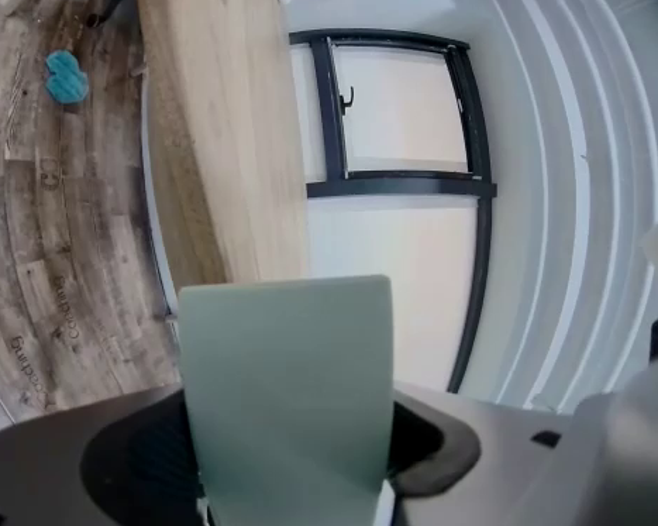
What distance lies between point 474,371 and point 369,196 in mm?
1236

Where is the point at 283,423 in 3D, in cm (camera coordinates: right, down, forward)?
(-1.3, 5.5, 6.0)

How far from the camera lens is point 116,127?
1.608 feet

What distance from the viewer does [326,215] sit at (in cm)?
106.9

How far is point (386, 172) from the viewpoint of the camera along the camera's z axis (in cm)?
99.1

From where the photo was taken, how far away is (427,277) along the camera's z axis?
1158 mm

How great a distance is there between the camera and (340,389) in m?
0.064

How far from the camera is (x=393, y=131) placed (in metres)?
0.993

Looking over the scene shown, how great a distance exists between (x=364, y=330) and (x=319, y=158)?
106.1 cm

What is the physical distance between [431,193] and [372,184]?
300 mm

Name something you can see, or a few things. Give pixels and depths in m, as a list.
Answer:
- sheet (288, 413): 0.060 m

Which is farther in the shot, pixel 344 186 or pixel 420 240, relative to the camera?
pixel 420 240

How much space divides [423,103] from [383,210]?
2.011 feet

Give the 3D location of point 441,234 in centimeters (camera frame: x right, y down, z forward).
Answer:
(60.7, -15.4, 112.0)

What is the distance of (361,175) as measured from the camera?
38.76 inches

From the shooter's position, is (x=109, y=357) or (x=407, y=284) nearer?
(x=109, y=357)

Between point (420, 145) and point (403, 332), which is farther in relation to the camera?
point (403, 332)

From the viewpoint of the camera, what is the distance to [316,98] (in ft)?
3.038
